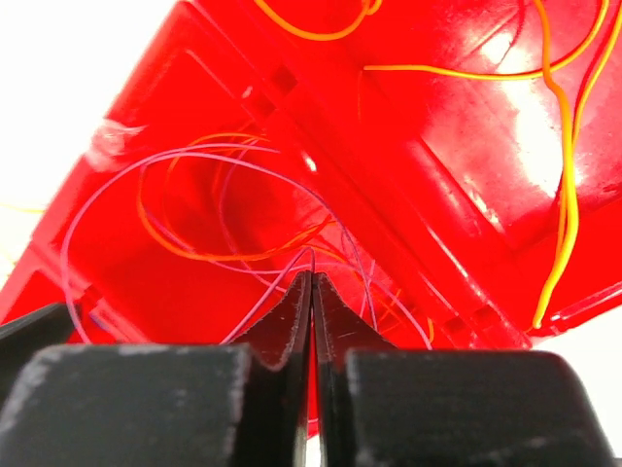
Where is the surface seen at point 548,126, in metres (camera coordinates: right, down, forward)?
(0.096, -0.045, 0.154)

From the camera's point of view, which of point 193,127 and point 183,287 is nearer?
point 193,127

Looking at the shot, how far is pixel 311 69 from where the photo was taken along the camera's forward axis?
0.338ft

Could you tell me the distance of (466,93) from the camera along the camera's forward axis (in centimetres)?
15.8

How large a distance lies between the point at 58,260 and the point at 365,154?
13.4cm

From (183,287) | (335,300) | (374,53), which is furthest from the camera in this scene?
(183,287)

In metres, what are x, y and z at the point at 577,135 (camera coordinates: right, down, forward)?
(0.106, -0.041, 0.152)

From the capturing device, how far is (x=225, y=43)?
0.102 m

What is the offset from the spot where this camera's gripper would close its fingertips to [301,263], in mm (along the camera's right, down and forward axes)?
(-7, -2, 66)

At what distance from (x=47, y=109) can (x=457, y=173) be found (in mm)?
236

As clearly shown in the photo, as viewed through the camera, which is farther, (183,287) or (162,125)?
(183,287)

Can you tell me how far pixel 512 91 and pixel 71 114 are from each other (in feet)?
0.769

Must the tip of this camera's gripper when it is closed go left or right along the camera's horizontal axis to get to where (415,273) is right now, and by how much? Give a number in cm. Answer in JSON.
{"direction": "right", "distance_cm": 3.2}

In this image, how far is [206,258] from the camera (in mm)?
191

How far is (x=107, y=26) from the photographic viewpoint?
0.631ft

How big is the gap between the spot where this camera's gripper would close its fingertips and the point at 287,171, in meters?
0.067

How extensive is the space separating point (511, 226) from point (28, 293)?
0.757 ft

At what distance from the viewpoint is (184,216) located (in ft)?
0.633

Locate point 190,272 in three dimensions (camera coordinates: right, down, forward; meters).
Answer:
(-0.062, 0.018, 0.189)

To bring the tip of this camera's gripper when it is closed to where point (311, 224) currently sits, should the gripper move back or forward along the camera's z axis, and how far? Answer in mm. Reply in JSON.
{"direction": "forward", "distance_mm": 55}

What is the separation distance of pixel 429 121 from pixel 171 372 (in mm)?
159

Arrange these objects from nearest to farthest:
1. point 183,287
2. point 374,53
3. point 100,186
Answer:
1. point 100,186
2. point 374,53
3. point 183,287

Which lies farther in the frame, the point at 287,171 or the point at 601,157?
the point at 287,171

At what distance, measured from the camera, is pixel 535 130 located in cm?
15.6

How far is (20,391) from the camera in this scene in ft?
0.105

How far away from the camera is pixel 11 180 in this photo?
0.259 metres

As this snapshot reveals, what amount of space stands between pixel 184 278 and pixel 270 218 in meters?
0.055
